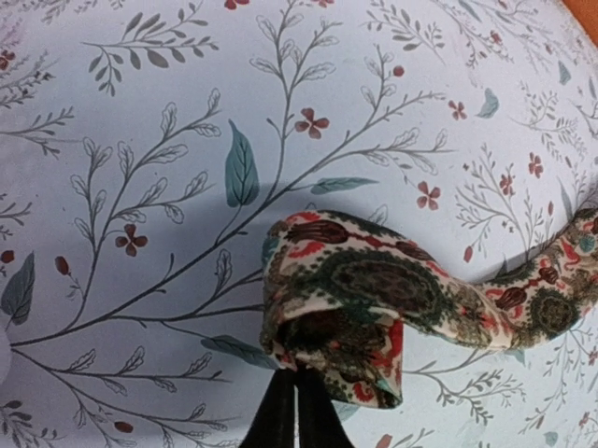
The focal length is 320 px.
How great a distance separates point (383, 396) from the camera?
10.4 centimetres

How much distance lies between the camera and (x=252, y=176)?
0.123 meters

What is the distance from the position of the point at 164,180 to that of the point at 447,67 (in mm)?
156

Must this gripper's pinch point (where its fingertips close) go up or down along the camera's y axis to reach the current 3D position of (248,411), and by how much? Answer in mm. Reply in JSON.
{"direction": "down", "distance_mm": 26}

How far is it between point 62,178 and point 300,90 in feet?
0.357

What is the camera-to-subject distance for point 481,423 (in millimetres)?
133

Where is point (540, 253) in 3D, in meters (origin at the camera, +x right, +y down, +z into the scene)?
(0.146, 0.020, 0.152)

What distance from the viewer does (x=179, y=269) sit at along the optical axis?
11.4cm

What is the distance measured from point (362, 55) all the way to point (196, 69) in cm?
7.9

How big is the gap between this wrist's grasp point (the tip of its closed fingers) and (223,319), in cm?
3.7

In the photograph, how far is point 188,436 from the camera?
0.105 metres

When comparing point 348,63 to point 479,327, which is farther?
point 348,63

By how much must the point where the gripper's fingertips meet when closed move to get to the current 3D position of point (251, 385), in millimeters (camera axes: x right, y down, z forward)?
(-18, 14, 20)

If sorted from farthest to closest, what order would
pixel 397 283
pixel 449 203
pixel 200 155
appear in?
pixel 449 203 > pixel 200 155 > pixel 397 283

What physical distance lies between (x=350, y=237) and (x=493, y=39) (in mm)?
186

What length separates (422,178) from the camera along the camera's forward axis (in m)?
0.139

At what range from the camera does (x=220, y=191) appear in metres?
0.120

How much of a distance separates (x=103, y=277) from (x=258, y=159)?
0.255ft

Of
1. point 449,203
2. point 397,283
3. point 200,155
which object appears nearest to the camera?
point 397,283

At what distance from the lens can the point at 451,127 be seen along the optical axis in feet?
0.479

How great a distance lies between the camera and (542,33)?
18.6cm

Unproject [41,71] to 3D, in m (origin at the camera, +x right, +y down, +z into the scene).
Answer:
(-0.122, -0.071, 0.108)

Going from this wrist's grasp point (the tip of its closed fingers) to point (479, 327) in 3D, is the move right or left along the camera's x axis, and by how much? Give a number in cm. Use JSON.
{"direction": "right", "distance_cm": 7.1}

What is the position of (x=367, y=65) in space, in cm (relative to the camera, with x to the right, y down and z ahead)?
(3.5, -7.5, 14.0)

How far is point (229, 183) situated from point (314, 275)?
5.3cm
